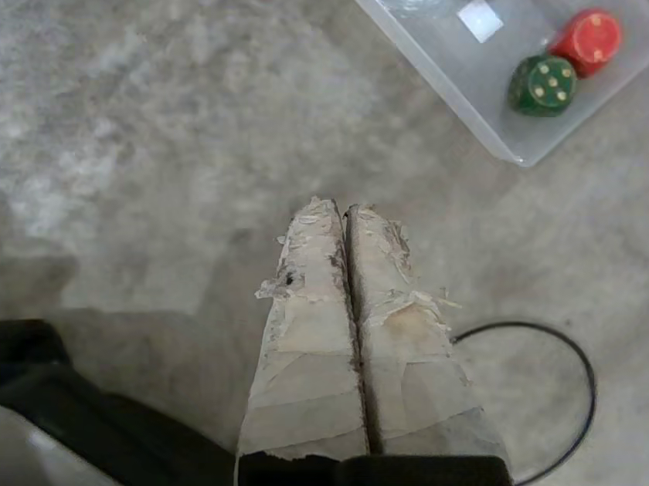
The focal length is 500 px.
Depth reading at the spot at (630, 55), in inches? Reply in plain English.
The distance between the lens and the spot at (630, 55) is 19.2 inches.

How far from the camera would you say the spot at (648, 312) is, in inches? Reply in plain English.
The z-distance from the camera to the spot at (648, 312) is 22.3 inches.

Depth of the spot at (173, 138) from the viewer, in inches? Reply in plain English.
The photo places the spot at (173, 138) at a depth of 21.3 inches.

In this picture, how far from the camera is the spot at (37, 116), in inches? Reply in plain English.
The spot at (37, 116) is at a depth of 21.1 inches.

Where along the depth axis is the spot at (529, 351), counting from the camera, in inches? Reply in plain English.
From where the picture was taken, the spot at (529, 351) is about 22.4 inches away.

